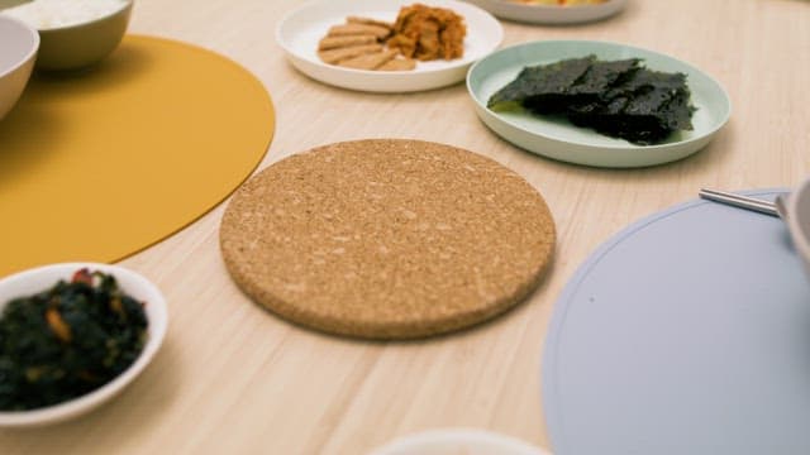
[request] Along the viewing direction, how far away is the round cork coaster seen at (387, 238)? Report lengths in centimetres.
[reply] 63.0 centimetres.
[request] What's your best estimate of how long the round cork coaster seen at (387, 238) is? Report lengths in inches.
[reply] 7.7 inches.
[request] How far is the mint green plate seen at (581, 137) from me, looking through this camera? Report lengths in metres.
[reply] 0.737 metres.
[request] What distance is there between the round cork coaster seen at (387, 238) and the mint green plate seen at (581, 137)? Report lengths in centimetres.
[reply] 18.3 centimetres.
